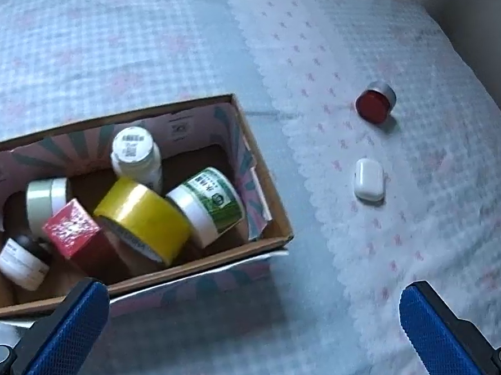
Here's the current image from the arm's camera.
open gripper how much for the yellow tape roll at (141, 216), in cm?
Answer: Around 8.5 centimeters, I'd say.
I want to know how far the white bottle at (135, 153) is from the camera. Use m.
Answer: Looks like 0.295 meters.
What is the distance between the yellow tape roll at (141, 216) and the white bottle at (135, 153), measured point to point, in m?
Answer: Around 0.057 meters, point to point.
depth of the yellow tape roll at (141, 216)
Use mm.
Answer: The depth is 288 millimeters.
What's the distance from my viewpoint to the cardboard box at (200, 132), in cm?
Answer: 38.5 centimeters or so.
